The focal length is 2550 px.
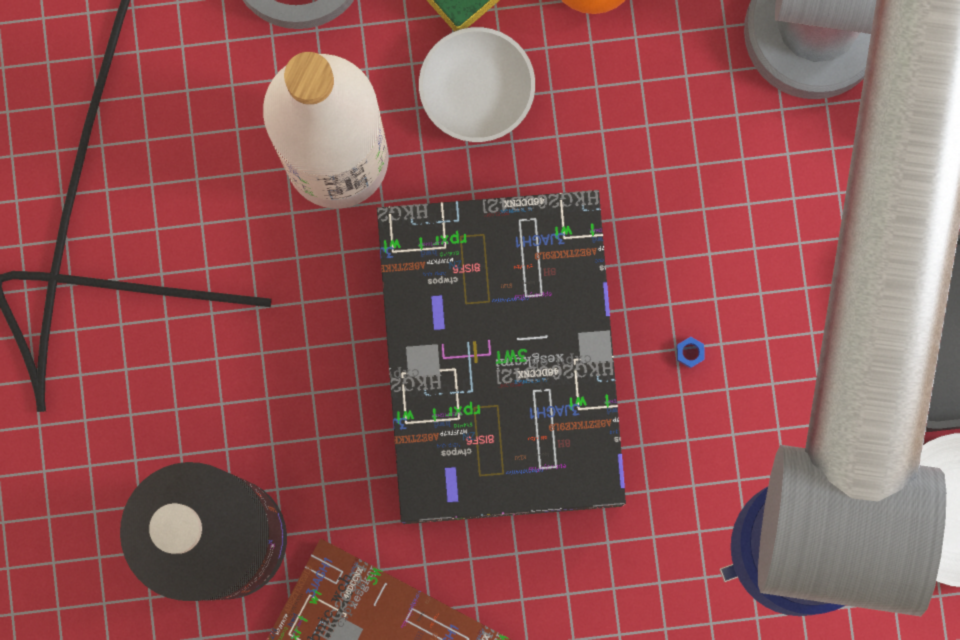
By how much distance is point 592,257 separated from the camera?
180.5 centimetres

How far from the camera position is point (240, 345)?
1865 millimetres

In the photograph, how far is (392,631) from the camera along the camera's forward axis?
183.3cm

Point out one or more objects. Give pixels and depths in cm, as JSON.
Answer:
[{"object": "nut", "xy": [696, 345], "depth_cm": 185.5}]

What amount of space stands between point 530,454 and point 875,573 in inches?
20.31

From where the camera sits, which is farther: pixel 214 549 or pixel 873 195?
pixel 214 549

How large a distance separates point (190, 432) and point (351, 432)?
117mm

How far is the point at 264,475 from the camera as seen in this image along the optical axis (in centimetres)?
185.5

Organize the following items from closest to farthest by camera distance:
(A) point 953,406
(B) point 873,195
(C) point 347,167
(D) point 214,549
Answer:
(B) point 873,195
(D) point 214,549
(C) point 347,167
(A) point 953,406

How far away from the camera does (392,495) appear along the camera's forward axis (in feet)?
6.080

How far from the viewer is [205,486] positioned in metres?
1.596

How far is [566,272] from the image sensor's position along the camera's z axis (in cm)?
180.4

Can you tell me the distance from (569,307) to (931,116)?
56.6 cm

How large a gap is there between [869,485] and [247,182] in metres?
0.708

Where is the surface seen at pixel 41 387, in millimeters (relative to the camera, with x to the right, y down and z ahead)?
(-319, 49, 1856)

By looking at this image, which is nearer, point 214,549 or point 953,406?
point 214,549

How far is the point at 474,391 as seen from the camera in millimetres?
1795

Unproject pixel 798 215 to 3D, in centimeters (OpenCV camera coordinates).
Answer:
(23.4, -7.7, 187.4)
